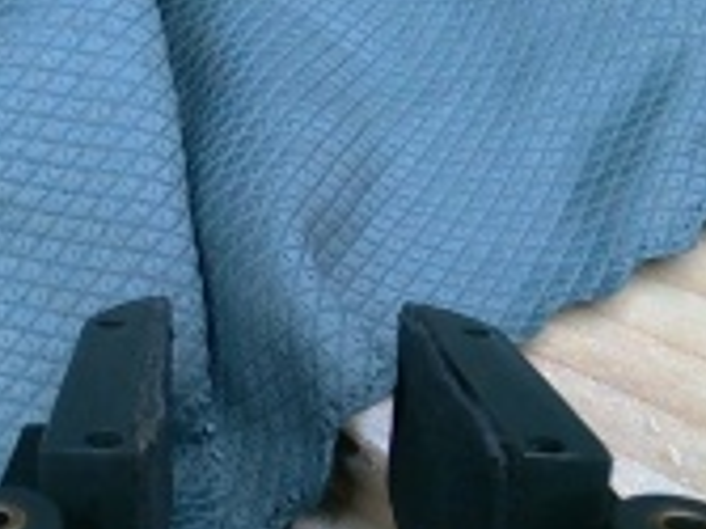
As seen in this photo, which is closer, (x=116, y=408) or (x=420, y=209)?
(x=116, y=408)

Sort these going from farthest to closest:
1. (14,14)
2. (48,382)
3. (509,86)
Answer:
1. (509,86)
2. (14,14)
3. (48,382)

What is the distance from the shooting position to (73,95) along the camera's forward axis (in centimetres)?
11.2

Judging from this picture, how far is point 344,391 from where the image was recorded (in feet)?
0.322

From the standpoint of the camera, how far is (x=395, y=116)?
137mm

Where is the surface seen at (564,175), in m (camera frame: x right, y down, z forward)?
(0.028, -0.012, 0.133)

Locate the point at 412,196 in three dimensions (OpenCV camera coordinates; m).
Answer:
(0.007, -0.009, 0.124)

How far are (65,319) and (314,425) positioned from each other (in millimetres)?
31

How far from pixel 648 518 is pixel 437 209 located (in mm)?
60

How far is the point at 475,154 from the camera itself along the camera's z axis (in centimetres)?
13.4

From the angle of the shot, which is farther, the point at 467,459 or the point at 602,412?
the point at 602,412

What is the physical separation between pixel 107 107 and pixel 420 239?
42mm

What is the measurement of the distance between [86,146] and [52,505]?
0.056 meters

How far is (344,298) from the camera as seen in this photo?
109mm

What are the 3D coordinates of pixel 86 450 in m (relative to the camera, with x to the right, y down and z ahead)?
(-0.020, 0.014, 0.066)

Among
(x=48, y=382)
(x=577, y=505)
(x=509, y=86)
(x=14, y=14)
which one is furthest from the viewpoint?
(x=509, y=86)

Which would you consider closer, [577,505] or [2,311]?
[577,505]

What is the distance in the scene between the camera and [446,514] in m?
0.081

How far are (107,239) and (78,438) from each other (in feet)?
0.141

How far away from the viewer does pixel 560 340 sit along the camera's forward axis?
12.2cm

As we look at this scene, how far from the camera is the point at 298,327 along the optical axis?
3.97 inches

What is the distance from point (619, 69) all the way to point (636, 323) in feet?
0.137

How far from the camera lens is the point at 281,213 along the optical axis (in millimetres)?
110
